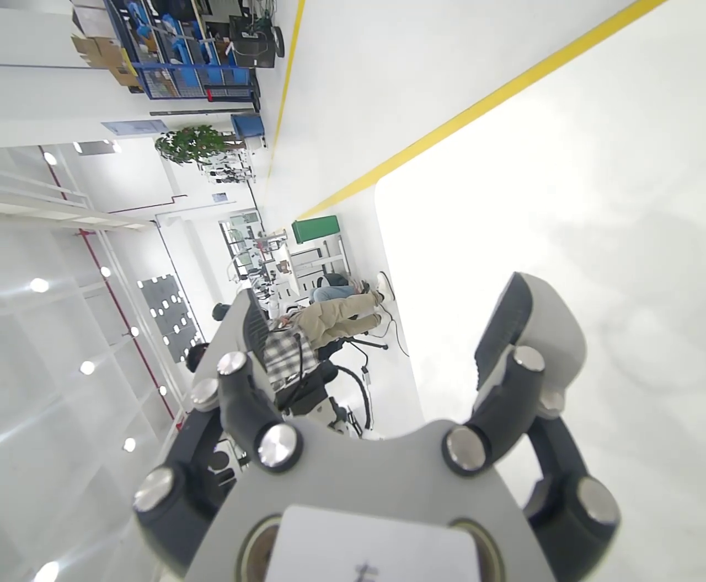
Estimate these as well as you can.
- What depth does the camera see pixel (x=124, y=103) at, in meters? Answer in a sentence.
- In this image, the depth of pixel (x=124, y=103) is roughly 3.83 m.
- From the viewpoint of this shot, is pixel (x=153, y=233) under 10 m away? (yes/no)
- Yes.
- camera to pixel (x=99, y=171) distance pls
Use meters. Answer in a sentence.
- The camera is separated from pixel (x=99, y=171) by 5.32 m.
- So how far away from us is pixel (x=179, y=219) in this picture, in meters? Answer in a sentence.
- Pixel (x=179, y=219) is at a depth of 6.01 m.
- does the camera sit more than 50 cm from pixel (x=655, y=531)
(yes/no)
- No.
